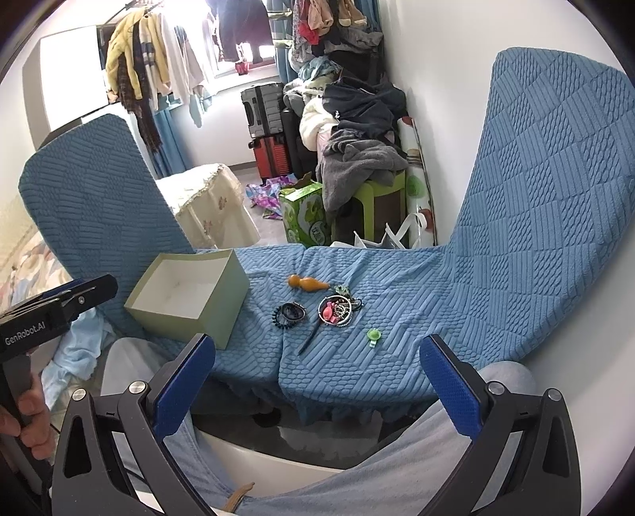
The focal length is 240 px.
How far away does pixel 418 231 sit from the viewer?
834 millimetres

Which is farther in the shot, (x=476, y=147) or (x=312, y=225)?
(x=312, y=225)

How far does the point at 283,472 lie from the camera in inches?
10.34

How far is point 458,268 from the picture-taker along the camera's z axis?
47.0 cm

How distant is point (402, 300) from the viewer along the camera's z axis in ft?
1.561

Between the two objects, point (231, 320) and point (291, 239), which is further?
point (291, 239)

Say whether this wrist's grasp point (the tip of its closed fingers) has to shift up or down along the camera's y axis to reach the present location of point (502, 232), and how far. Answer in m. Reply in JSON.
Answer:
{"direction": "up", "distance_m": 0.090}

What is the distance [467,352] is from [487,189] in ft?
0.994

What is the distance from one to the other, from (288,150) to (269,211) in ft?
1.515

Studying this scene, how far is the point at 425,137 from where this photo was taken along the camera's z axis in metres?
0.822

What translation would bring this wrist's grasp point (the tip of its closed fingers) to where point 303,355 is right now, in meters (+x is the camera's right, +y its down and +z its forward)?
(-0.023, 0.123, 0.282)

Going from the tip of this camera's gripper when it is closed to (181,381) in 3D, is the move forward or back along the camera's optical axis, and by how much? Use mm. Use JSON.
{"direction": "back", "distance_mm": 53}

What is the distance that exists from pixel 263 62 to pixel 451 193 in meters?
1.974

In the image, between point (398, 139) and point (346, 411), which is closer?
point (346, 411)

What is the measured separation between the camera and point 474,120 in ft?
1.414

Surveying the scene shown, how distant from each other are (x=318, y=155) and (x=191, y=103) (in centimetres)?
115.5

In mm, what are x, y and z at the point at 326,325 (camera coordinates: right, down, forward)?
(22, 114, 452)

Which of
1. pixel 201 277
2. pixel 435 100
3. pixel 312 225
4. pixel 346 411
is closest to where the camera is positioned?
pixel 346 411

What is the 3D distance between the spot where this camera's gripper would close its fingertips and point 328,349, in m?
0.307

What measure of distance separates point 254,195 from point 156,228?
44.87 inches

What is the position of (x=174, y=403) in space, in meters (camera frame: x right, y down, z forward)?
(-0.052, 0.052, 0.068)

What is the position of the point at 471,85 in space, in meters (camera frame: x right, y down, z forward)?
(0.387, -0.442, 0.384)

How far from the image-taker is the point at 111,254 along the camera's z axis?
1.334 feet

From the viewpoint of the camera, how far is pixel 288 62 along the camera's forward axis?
145.6cm

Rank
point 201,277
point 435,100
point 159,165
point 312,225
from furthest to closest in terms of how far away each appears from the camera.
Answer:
point 159,165 > point 312,225 > point 435,100 > point 201,277

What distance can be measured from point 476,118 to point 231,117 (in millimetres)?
2292

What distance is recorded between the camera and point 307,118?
1256mm
